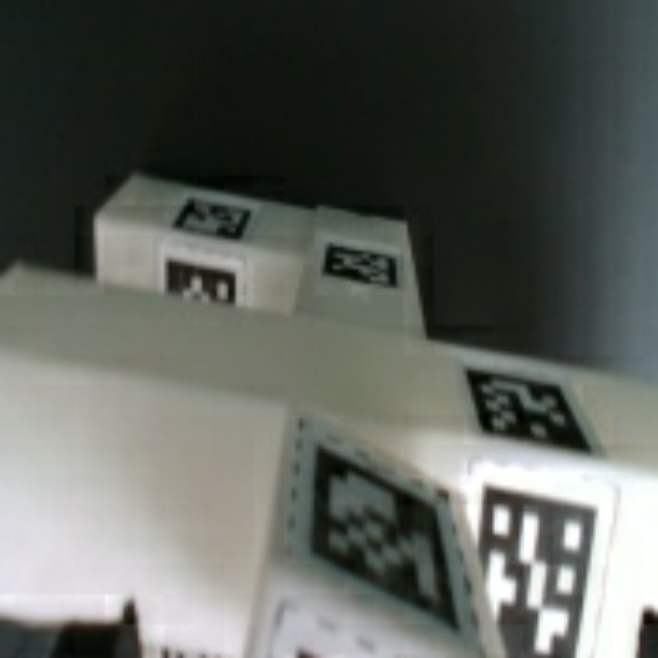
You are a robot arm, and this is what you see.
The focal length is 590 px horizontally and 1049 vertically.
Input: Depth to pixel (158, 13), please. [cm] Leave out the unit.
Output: 18.8
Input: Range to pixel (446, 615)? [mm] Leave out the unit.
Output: 72
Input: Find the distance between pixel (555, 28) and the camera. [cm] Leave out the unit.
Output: 18.2
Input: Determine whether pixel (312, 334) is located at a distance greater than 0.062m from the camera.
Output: yep
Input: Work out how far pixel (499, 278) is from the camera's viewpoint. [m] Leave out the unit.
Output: 0.196
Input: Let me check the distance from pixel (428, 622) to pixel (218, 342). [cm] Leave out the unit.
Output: 5.8
